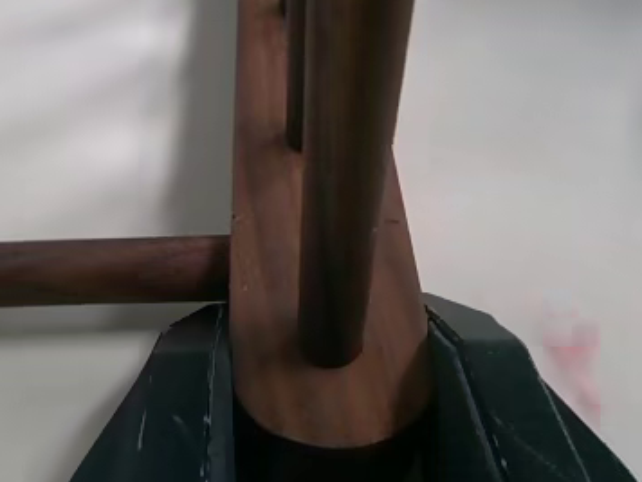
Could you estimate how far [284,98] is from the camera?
11.4 cm

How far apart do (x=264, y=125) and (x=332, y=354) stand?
0.044 m

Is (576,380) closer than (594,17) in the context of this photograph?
Yes

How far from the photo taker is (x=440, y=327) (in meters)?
0.085

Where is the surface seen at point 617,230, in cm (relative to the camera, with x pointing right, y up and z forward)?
(4.8, 0.2, 12.1)

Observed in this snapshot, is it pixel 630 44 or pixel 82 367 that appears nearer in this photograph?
pixel 82 367

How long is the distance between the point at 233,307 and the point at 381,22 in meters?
0.042

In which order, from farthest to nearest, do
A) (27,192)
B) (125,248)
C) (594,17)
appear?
1. (594,17)
2. (27,192)
3. (125,248)

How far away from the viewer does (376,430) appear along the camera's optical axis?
0.076 meters

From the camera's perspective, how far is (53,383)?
0.321 ft

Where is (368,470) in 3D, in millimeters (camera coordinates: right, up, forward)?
(5, -25, 78)

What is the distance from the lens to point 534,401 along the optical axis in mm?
71

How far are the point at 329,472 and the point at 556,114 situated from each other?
0.091m

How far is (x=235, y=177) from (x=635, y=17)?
0.110 m

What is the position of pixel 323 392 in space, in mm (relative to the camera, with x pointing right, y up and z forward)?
(0, -17, 78)

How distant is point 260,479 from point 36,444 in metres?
0.031

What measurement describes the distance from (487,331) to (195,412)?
0.034 metres

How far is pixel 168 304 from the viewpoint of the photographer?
10.7cm

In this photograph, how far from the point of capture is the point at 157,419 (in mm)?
68

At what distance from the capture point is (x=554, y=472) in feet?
0.213

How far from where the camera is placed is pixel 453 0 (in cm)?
16.7

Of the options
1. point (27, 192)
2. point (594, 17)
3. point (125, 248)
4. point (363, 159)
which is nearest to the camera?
point (363, 159)

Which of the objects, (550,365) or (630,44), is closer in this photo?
(550,365)
